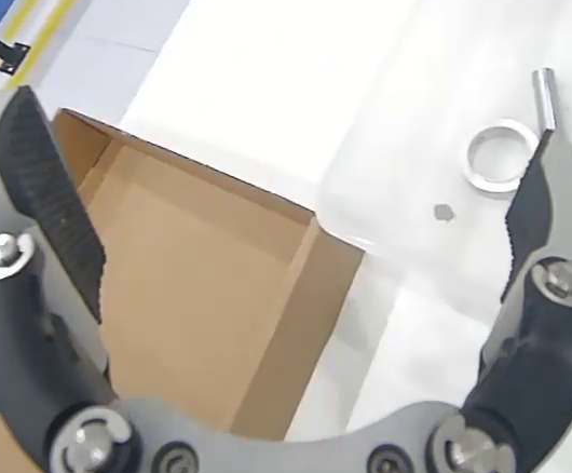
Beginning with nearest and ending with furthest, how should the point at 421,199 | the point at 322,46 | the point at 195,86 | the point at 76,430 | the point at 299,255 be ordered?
the point at 76,430
the point at 299,255
the point at 421,199
the point at 322,46
the point at 195,86

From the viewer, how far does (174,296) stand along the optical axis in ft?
1.38

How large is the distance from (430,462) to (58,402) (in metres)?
0.05

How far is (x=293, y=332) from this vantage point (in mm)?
319

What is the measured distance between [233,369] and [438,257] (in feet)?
0.52

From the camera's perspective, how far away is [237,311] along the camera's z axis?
15.29 inches

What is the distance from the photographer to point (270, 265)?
383mm

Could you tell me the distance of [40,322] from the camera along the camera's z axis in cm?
8.4

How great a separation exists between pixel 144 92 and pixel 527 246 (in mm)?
479

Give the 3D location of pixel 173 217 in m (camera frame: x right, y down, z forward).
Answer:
(-0.094, -0.015, 0.441)

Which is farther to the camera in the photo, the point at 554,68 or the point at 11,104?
the point at 554,68

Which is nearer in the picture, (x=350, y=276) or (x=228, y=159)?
(x=350, y=276)

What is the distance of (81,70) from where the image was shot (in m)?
1.61

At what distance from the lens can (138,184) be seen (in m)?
0.47

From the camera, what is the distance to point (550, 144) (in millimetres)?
113

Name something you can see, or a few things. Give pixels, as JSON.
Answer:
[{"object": "ring", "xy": [500, 167]}]

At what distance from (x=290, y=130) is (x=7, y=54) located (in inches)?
70.15

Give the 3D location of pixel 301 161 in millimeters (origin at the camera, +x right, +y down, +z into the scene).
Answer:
(13, -57, 398)
